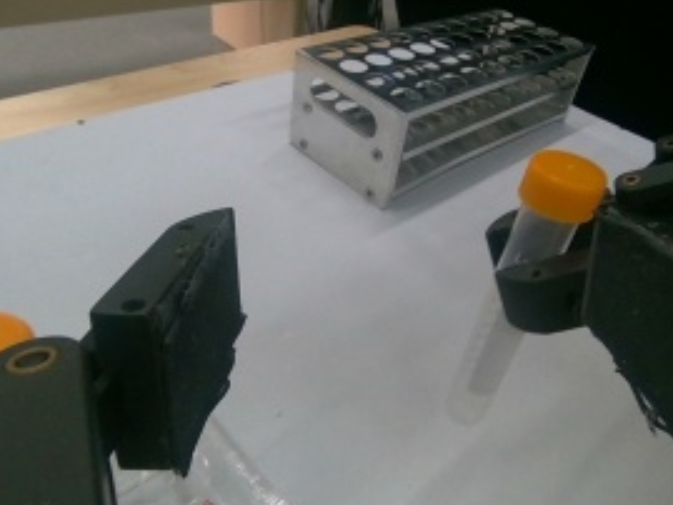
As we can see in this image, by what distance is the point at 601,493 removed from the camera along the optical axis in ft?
0.754

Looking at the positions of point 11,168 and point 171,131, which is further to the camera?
point 171,131

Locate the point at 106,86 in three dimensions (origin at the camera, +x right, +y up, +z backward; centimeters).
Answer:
(-20.7, 15.0, -49.1)

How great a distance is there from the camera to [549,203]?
0.460 feet

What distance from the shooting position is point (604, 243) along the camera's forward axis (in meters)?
0.095

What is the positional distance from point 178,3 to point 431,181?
4.703 feet

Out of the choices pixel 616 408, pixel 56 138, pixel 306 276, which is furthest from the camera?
pixel 56 138

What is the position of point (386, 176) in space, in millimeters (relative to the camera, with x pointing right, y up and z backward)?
(32, 49, -347)

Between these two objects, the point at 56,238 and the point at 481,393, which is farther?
the point at 56,238

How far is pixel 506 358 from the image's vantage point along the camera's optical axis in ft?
0.600

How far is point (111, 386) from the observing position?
7.0cm

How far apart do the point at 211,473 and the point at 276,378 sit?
0.108 meters

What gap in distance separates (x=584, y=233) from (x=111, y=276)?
239 mm

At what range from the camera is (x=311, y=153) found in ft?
1.301

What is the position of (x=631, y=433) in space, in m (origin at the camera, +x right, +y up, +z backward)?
(0.140, -0.086, -0.253)

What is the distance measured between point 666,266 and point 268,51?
0.570m

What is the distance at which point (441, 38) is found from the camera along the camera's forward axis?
0.414 meters

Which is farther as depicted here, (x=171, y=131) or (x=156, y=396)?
(x=171, y=131)

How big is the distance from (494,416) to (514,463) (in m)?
0.023

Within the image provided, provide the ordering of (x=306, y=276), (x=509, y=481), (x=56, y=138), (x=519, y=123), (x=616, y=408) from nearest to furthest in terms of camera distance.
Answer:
1. (x=509, y=481)
2. (x=616, y=408)
3. (x=306, y=276)
4. (x=56, y=138)
5. (x=519, y=123)

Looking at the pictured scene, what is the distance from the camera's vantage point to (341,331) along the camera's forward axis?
0.928 feet

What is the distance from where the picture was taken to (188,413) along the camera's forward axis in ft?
0.259
